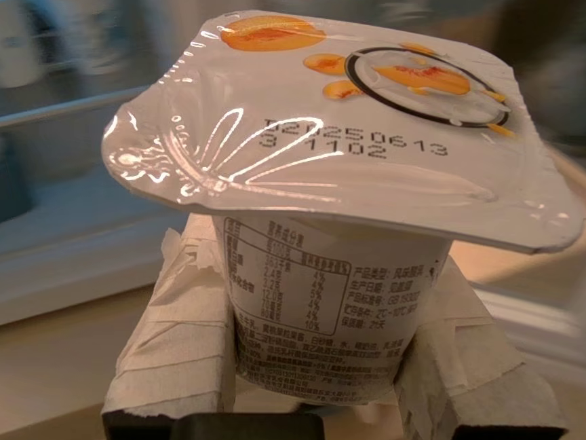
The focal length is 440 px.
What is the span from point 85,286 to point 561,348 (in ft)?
1.517

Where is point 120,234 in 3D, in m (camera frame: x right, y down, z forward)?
(-0.203, 0.017, 0.509)

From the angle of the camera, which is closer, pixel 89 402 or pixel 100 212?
pixel 89 402

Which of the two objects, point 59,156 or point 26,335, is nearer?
point 26,335

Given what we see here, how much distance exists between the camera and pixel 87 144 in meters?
0.594

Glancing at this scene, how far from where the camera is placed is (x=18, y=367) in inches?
17.47

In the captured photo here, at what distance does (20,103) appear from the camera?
0.462m

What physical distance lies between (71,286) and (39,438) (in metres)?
0.153

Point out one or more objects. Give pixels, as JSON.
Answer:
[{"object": "cup", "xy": [327, 206]}]

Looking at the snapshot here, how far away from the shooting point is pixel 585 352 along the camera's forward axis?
373mm

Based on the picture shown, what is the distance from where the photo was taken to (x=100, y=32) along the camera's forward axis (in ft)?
1.460

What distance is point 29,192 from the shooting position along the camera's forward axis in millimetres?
534

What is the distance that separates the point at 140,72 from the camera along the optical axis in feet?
1.629

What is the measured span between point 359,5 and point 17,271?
0.474 meters

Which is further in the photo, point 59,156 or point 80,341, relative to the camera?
point 59,156

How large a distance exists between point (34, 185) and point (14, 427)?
309 millimetres

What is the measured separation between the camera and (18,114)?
41.9 centimetres

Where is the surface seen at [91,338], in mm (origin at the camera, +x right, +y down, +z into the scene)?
(-219, 129, 467)
